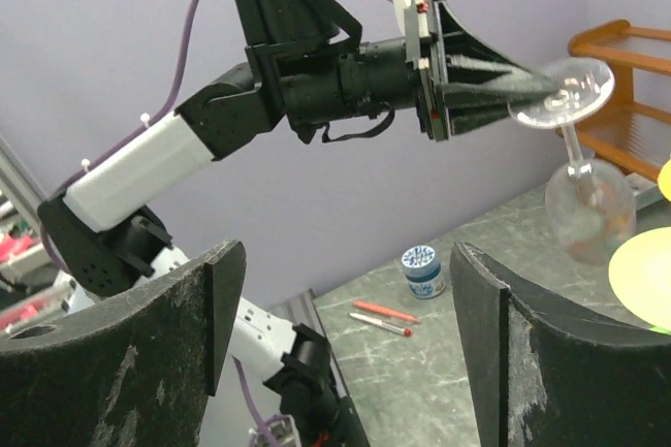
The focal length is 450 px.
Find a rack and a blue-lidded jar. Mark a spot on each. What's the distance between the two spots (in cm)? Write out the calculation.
Rack: pixel (634, 132), depth ≈ 73.0 cm
Blue-lidded jar: pixel (421, 263), depth ≈ 75.3 cm
Gap across the image ≈ 41.0 cm
Depth gap = 75.3 − 73.0 = 2.3 cm
Distance = √(gap across the image² + depth gap²) = √(41.0² + 2.3²) = 41.1 cm
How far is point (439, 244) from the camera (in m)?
0.895
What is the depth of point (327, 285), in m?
0.897
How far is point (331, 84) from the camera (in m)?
0.350
